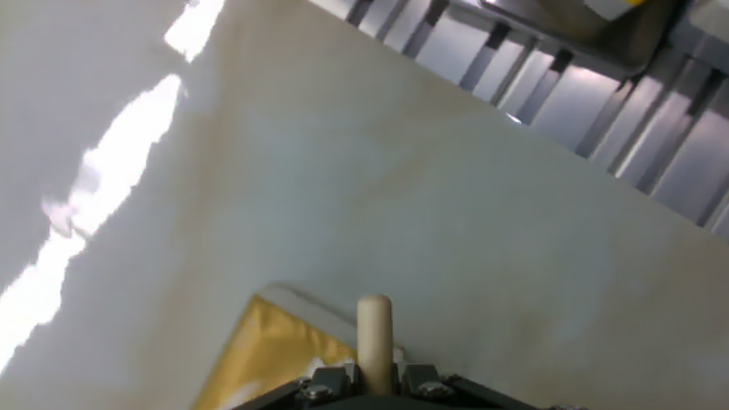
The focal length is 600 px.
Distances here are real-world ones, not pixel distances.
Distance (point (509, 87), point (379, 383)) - 23.5 cm.
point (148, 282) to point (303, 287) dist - 9.5 cm.
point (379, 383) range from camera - 15.8 cm.
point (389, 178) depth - 35.3 cm.
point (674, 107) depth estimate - 33.5 cm.
